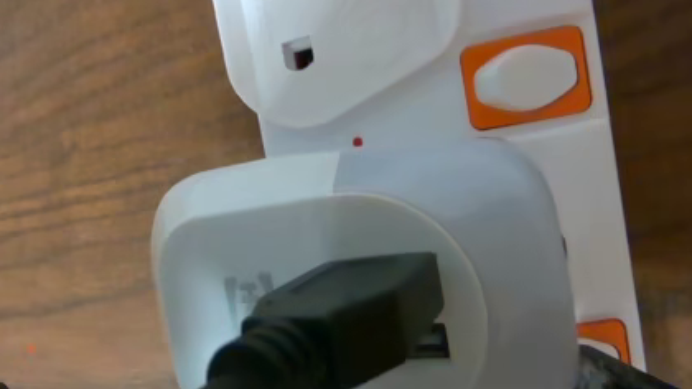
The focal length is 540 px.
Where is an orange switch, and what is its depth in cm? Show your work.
Position in the image: (495, 60)
Endpoints: (466, 88), (586, 67)
Apparent span = √((586 - 466)² + (88 - 67)²) = 122 px
Physical span ≈ 2.1 cm
Depth = focal length · physical span / apparent span = 540 · 2.1 / 122 = 9.3 cm
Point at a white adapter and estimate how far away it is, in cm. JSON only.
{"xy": [264, 218], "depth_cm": 8.1}
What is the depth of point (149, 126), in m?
0.15
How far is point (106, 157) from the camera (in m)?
0.16
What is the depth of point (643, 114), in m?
0.11
